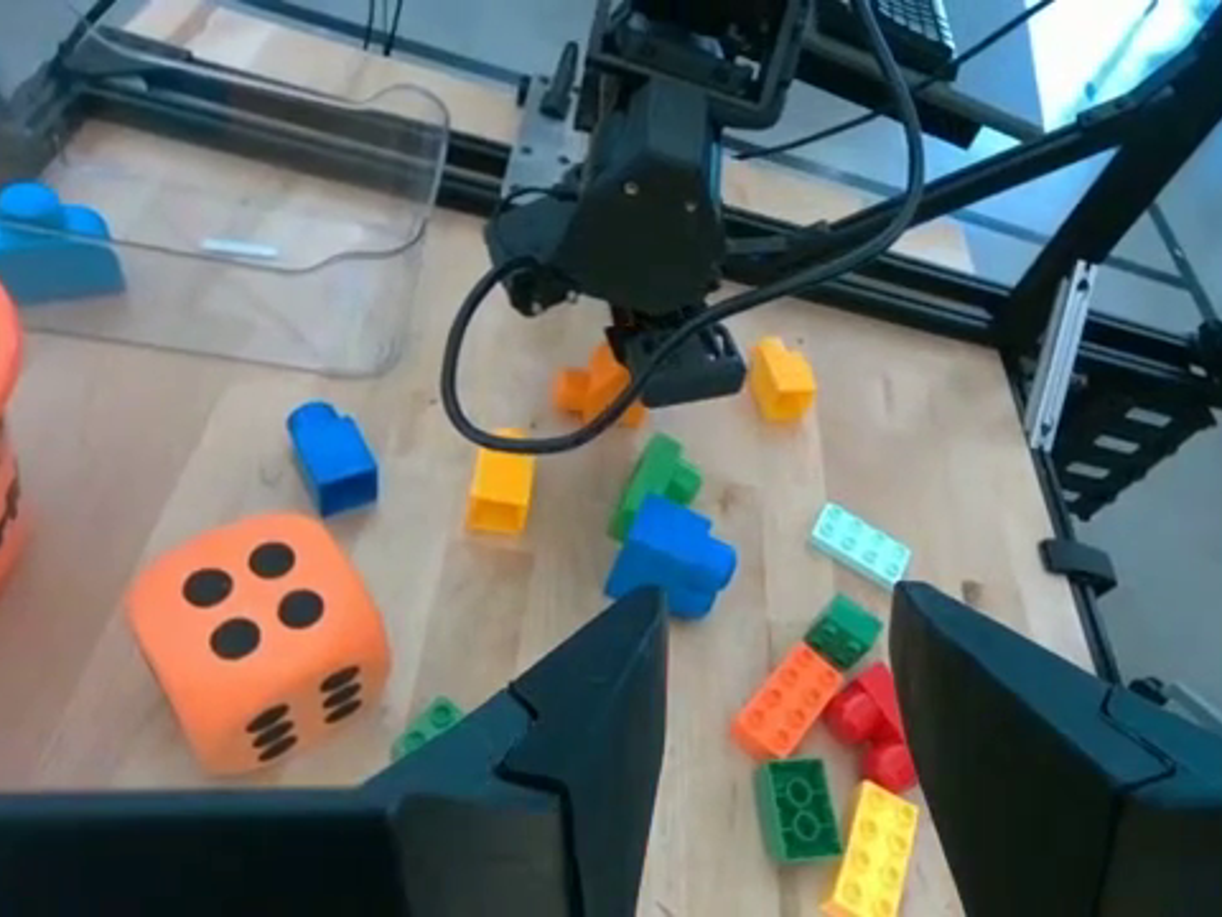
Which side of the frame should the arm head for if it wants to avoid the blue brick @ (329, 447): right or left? Right
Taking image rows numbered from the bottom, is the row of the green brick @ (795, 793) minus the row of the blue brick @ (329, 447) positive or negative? Negative
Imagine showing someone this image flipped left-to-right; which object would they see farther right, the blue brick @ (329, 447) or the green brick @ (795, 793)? The blue brick
